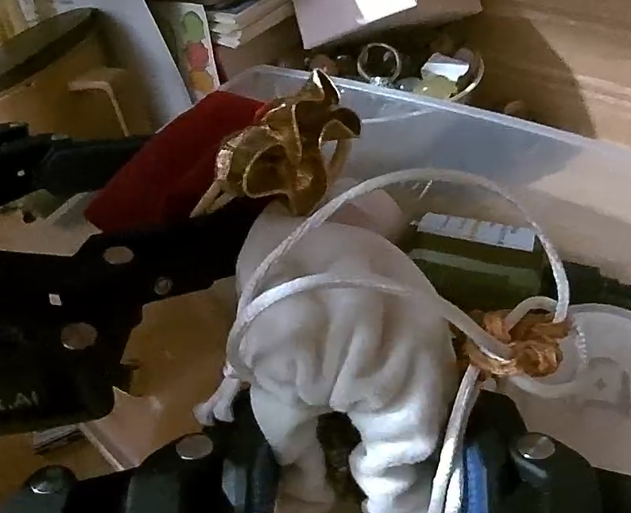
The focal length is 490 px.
Q1. Give the pixel coordinates of the white velvet drawstring pouch. (Use "none" if it's out of view.)
A1. (358, 365)

Q2. Quick one: depth of the spot at (629, 449) (cm)? Round it. Reply in plain English.
A2. The spot at (629, 449) sits about 11 centimetres away.

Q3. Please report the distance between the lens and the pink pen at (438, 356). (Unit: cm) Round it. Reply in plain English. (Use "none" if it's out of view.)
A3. none

